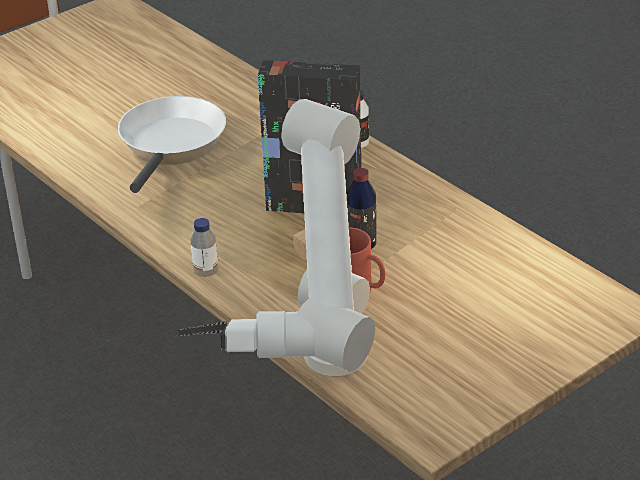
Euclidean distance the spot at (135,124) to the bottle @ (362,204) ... 0.7 metres
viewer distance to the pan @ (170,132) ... 3.4 metres
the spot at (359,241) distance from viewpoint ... 2.9 metres
